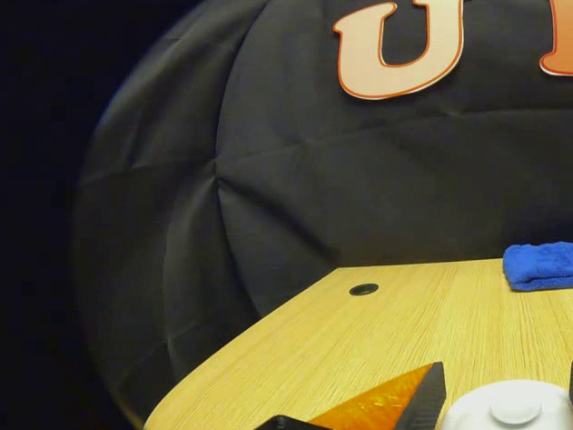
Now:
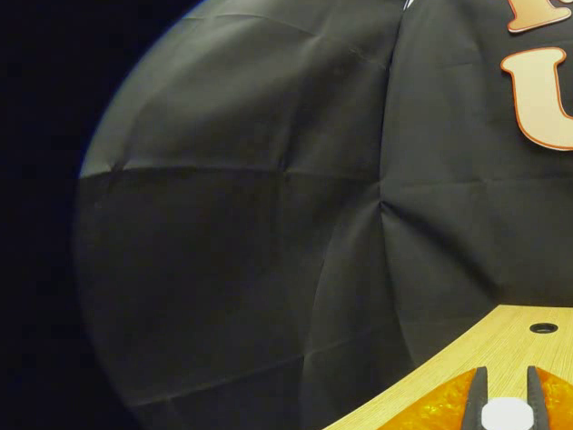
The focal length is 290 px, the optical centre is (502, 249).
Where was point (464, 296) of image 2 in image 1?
[302, 264]
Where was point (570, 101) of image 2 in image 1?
[391, 50]
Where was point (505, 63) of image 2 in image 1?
[337, 24]
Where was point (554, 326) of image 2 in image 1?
[375, 287]
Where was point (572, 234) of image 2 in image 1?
[390, 187]
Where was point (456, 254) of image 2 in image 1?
[286, 221]
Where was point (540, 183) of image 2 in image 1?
[355, 136]
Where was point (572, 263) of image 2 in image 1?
[395, 218]
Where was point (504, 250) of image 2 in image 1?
[328, 212]
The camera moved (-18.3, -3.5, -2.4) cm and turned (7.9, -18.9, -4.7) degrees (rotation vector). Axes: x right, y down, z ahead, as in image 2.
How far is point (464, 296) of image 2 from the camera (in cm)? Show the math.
Same point in image 1: (302, 264)
Lens distortion: too large to triangulate
Depth by eye ≈ 73.5 cm
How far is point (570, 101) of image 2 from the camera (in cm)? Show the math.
Same point in image 1: (391, 50)
Lens distortion: too large to triangulate
Depth by eye ≈ 55.5 cm
